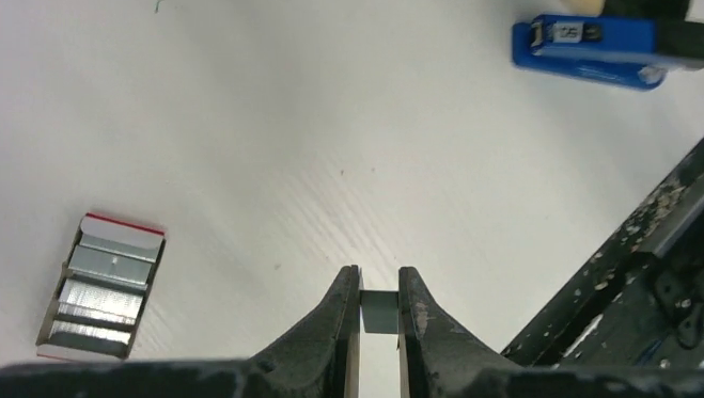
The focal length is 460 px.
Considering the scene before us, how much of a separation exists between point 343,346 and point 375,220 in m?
0.216

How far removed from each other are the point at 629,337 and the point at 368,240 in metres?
0.243

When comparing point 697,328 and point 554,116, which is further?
point 697,328

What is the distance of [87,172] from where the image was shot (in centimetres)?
25.0

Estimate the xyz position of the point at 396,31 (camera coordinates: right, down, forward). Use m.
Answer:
(0.030, -0.111, 0.308)

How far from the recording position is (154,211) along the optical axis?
25.9 cm

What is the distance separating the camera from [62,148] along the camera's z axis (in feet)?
0.811

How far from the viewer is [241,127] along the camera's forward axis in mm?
275

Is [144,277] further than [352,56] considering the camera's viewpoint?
No

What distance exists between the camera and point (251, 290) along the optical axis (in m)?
0.272

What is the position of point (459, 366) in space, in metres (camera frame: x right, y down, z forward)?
(0.017, 0.026, 0.069)

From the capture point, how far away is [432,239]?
12.19 inches

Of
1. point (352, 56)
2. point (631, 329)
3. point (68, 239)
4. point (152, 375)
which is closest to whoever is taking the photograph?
point (152, 375)

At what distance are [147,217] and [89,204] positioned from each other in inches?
1.12

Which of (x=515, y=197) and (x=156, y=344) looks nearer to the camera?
(x=156, y=344)

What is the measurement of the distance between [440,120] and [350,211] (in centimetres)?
9.0

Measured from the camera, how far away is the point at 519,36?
33.2cm

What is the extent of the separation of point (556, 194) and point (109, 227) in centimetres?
29.8

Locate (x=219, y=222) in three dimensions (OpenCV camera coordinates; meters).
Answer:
(-0.075, 0.014, 0.269)

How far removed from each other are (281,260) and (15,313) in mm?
133

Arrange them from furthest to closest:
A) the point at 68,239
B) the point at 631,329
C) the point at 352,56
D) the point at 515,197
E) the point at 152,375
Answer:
1. the point at 631,329
2. the point at 515,197
3. the point at 352,56
4. the point at 68,239
5. the point at 152,375

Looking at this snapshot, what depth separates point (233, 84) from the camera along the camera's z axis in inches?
10.81

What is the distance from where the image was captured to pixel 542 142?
0.342 meters
